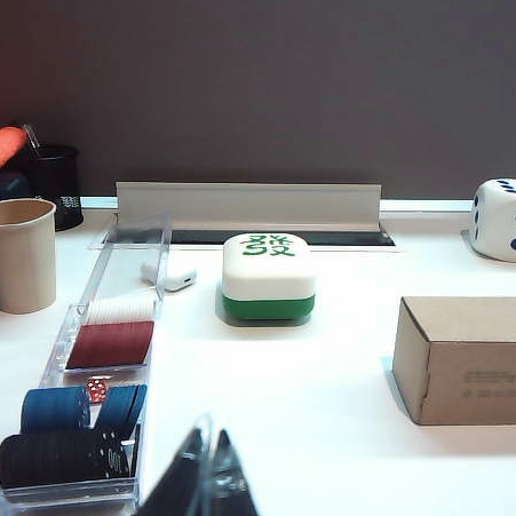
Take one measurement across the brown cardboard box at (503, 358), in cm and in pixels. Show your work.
True size ≈ 9.0 cm
Opposite edges: (503, 298), (504, 424)
Apparent size = √((504 - 503)² + (424 - 298)²) = 126 px
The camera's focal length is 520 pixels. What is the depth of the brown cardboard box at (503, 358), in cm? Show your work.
Distance = focal length · true size / apparent size = 520 · 9.0 / 126 = 37.1 cm
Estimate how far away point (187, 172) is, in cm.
74.8
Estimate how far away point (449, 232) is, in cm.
70.5
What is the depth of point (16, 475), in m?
0.277
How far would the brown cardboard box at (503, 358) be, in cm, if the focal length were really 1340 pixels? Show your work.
Distance = focal length · true size / apparent size = 1340 · 9.0 / 126 = 95.7 cm
